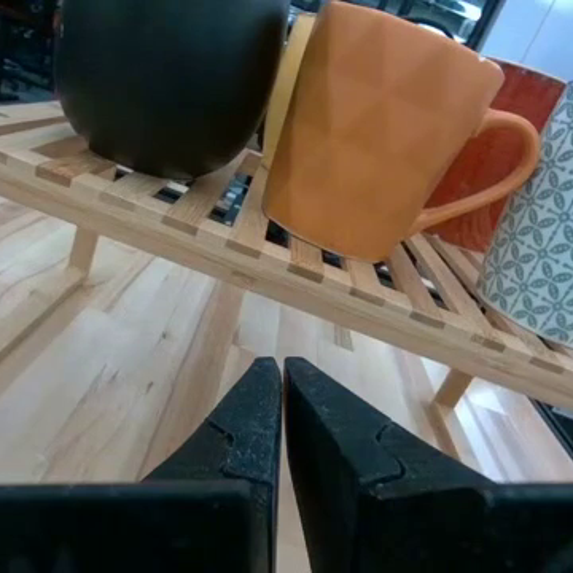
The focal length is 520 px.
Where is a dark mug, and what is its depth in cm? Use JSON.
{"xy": [167, 62], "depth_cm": 21.5}
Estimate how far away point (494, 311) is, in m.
0.262
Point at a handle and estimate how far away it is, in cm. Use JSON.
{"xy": [440, 214], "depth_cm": 25.3}
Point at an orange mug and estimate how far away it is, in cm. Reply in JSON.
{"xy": [393, 94], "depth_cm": 20.9}
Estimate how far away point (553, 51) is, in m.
4.172
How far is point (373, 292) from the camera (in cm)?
21.8
